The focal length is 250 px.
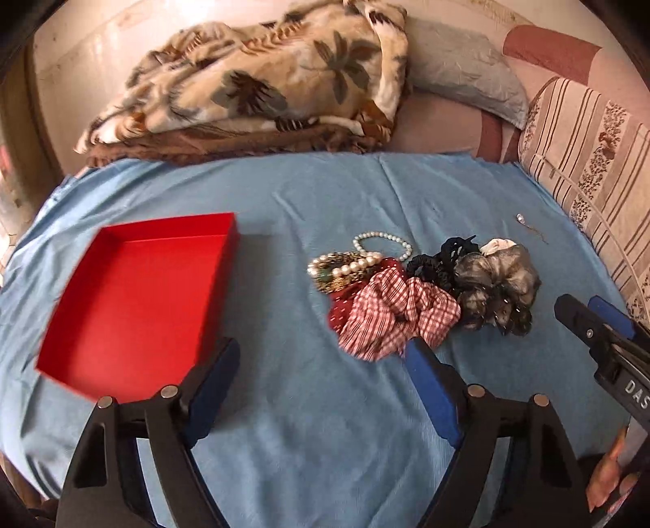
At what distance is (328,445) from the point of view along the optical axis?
0.509ft

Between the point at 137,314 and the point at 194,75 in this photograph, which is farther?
the point at 194,75

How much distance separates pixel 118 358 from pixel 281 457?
191mm

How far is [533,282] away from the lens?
6.27 inches

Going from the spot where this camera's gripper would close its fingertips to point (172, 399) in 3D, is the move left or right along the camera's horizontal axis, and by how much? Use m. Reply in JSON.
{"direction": "left", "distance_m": 0.051}

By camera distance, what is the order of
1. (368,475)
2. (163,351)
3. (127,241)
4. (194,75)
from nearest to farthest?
(368,475), (163,351), (127,241), (194,75)

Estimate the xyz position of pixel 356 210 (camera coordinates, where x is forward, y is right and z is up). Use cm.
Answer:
(33.6, 4.6, 8.6)

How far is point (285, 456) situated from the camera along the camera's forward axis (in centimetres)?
14.8

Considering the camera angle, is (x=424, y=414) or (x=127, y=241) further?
(x=127, y=241)

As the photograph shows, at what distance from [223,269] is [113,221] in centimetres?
29.3

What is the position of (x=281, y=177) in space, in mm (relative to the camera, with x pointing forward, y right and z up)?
(391, -69, 158)

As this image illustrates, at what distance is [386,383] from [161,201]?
425mm

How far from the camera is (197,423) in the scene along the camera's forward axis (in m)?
0.065

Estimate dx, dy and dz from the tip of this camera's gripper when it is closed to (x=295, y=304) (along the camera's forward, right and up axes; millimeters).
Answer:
(110, -26, 4)

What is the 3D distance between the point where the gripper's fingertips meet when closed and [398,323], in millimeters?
74

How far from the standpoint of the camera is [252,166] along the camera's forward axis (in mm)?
424

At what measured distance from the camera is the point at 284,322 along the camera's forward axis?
227 mm

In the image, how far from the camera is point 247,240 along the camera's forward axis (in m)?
0.297

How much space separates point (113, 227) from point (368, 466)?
42.0 centimetres

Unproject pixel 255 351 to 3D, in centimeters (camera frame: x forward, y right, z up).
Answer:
(20.7, -6.0, -7.0)

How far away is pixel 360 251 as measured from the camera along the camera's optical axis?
285 mm

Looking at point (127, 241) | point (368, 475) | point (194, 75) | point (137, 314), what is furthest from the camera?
point (194, 75)

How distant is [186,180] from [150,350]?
0.329 metres

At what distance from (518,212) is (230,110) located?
1.890 feet

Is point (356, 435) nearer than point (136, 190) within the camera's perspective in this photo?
Yes

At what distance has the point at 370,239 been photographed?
0.301 metres

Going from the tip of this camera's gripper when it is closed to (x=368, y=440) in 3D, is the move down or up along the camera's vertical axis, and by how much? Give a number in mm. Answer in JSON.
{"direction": "down", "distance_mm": 94}
